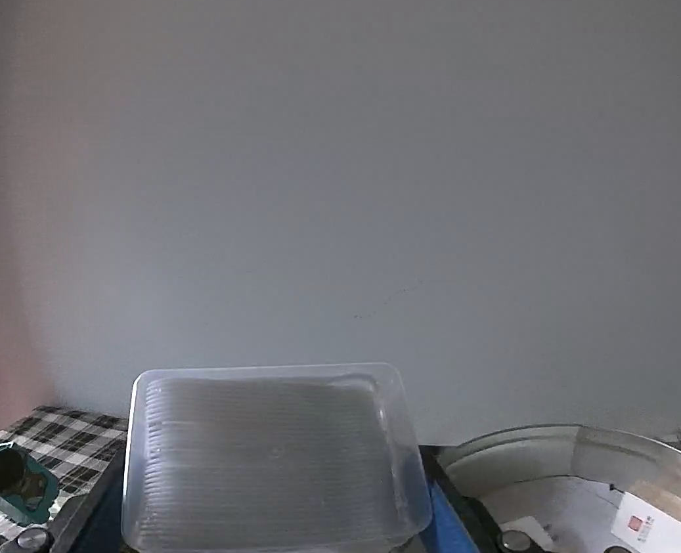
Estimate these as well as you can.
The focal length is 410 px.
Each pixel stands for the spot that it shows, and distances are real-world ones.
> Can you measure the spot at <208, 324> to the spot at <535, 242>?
It comes to 35.4 cm.
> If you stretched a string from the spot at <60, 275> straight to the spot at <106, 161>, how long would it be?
Close to 18.3 cm.
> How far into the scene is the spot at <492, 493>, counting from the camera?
It's roughly 28.4 cm from the lens.
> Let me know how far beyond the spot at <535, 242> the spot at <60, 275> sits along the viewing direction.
Around 12.5 cm, I think.
